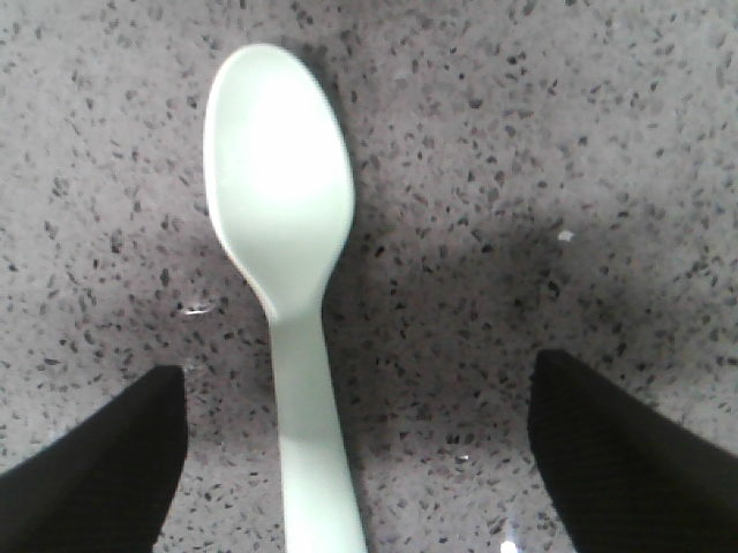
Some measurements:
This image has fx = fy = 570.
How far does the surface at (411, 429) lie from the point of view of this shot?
around 6.3 in
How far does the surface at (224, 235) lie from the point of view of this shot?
around 5.9 in
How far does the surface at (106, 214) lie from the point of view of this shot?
around 6.1 in
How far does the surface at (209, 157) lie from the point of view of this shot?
around 5.7 in
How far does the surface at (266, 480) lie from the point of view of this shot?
around 6.4 in
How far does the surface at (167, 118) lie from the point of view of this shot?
around 6.0 in
